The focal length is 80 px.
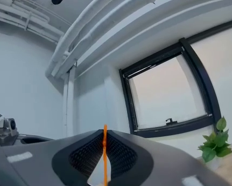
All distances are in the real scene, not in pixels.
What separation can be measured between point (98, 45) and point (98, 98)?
70.9 cm

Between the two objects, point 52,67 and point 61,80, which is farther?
point 61,80

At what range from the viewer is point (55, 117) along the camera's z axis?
1.165 meters

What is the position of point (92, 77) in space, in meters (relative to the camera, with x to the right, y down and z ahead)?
(-0.332, -0.223, 1.130)

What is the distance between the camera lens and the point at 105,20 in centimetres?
63.5

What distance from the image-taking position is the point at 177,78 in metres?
0.767

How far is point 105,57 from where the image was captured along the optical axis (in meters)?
1.024

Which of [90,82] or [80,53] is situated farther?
[90,82]

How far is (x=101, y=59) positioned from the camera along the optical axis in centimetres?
109.9

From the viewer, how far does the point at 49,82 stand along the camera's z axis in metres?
1.244

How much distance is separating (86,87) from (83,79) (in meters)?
0.209

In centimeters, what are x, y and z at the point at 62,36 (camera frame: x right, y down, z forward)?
(-97.2, -105.9, 114.5)

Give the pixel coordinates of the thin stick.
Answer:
(105, 163)

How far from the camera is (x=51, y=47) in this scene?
1387 millimetres

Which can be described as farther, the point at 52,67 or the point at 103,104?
the point at 52,67

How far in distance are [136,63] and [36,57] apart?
184.2 cm

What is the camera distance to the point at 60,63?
59.25 inches

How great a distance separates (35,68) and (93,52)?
46.18 inches
